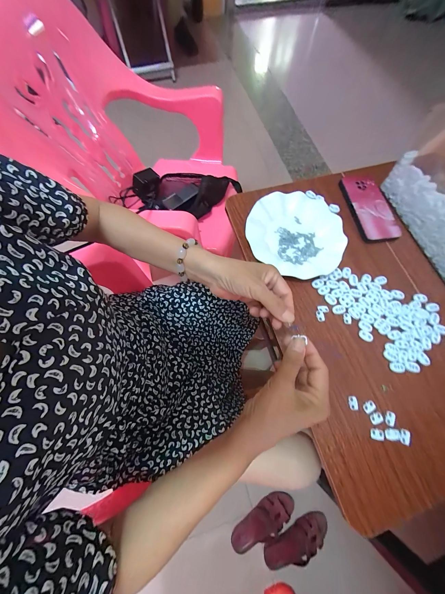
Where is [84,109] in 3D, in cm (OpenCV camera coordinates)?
(-36.2, -48.9, 54.7)

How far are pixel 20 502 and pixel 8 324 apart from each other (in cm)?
13.2

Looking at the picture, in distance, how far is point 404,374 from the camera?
342 mm

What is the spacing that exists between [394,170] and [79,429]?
2.200ft

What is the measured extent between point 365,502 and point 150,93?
3.362 feet

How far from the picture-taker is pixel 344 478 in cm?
29.5

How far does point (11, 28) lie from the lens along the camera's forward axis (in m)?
0.41

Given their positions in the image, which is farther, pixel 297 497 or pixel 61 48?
pixel 297 497

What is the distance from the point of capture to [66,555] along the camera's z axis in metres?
0.18

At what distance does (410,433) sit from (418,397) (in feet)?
0.19

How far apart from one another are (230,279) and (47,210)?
233 millimetres

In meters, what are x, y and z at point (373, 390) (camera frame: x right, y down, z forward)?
(0.240, 0.149, 0.334)

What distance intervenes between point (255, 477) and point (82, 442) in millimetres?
305

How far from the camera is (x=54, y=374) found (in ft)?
0.61

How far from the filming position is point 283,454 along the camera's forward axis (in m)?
0.37

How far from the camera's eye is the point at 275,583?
2.123 ft

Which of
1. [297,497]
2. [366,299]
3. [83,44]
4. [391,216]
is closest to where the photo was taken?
[366,299]

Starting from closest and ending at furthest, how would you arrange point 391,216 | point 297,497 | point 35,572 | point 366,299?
point 35,572
point 366,299
point 391,216
point 297,497

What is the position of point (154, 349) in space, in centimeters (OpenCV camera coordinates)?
(-12.7, 9.9, 39.3)

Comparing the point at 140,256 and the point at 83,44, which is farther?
the point at 83,44

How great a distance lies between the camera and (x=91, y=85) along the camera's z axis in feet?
1.78

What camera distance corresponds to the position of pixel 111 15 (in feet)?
3.82

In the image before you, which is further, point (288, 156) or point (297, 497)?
point (288, 156)
